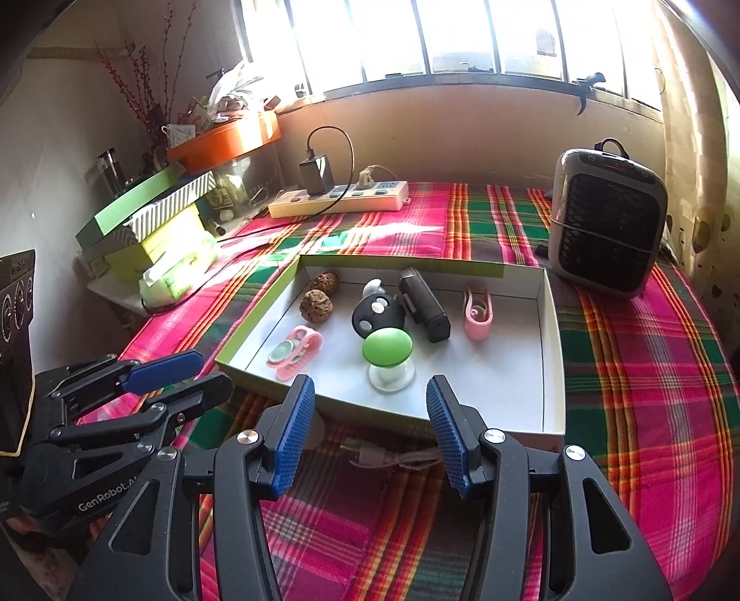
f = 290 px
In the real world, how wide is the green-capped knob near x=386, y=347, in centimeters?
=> ~3 cm
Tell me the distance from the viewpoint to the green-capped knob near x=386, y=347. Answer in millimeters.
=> ~183 mm
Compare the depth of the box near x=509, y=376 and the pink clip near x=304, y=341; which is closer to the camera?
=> the box
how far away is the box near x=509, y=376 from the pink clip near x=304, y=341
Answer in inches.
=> ~6 in
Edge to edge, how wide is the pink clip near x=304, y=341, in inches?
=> ~1 in
